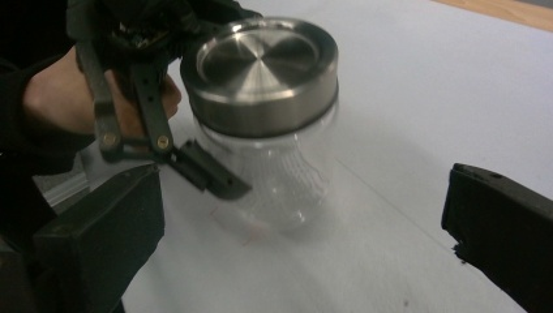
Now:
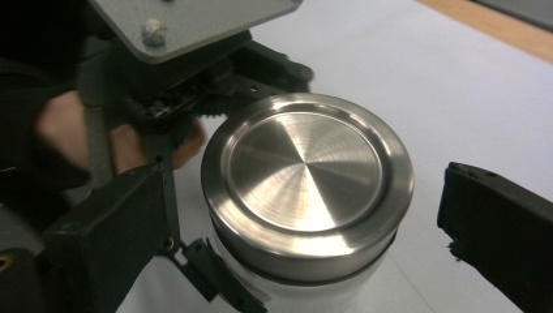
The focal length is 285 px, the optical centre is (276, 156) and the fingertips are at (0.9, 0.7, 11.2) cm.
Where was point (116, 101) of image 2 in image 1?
[103, 39]
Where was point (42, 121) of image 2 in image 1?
[28, 97]
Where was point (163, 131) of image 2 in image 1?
[146, 61]
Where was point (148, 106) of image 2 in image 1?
[129, 39]
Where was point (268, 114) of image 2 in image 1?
[229, 34]
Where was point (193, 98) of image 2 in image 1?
[166, 34]
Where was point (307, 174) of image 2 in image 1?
[262, 65]
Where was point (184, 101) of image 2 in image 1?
[159, 34]
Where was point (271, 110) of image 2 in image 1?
[231, 31]
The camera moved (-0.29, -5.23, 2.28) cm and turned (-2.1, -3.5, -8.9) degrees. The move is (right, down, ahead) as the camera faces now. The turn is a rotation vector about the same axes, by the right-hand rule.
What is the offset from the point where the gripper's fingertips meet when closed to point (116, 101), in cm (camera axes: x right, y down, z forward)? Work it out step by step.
Same point in image 1: (103, 39)
Lens distortion: small
Corrected for the turn = (103, 39) rotated by (2.1, 3.5, 8.9) degrees = (144, 7)
Disparity in y = 7 - 101 = -94 px
Pixels from centre = 7 - 156 = -149 px
Depth = (focal length * move down - pixels from centre * move ahead) / disparity = (285 * (-5.23) - (-149) * 2.28) / (-94) = (-1490.55 - (-339.72)) / (-94) = -1150.83 / (-94) = 12.2 cm
Right of the camera = (x - centre x) * depth / focal length = (116 - 276) * 12.2 / 285 = -6.8 cm
Down from the camera = (y - centre y) * depth / focal length = (101 - 156) * 12.2 / 285 = -2.4 cm
From the fingertips = (right, down, depth) - fingertips = (-6.8, -2.4, 12.2) - (0.9, 0.7, 11.2) = (-7.7, -3.1, 1.0) cm
Between the fingers? no
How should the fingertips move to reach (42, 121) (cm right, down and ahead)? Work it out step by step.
Same point in image 1: (28, 97)
Lens distortion: small
Corrected for the turn = (28, 97) rotated by (2.1, 3.5, 8.9) degrees = (67, 54)
Disparity in y = 54 - 121 = -67 px
Pixels from centre = 54 - 156 = -102 px
Depth = (focal length * move down - pixels from centre * move ahead) / disparity = (285 * (-5.23) - (-102) * 2.28) / (-67) = (-1490.55 - (-232.56)) / (-67) = -1257.99 / (-67) = 18.8 cm
Right of the camera ~ -15.6 cm
Down from the camera ~ -2.3 cm
From the fingertips = (right, down, depth) - fingertips = (-15.6, -2.3, 18.8) - (0.9, 0.7, 11.2) = (-16.5, -3.0, 7.6) cm
Between the fingers? no
